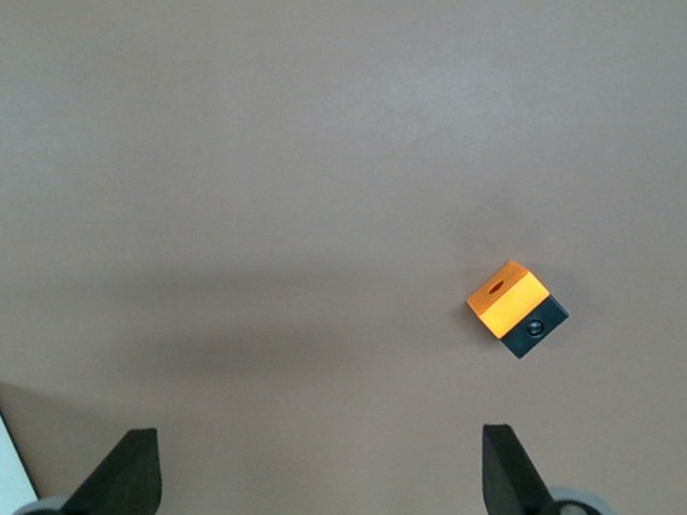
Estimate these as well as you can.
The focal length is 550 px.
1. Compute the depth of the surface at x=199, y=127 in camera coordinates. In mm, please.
623mm
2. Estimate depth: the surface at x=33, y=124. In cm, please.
62.8cm
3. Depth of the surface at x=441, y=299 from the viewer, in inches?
25.4in
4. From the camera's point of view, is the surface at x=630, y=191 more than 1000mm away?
no
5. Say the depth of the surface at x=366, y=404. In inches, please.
26.4in
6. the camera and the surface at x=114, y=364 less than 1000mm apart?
yes
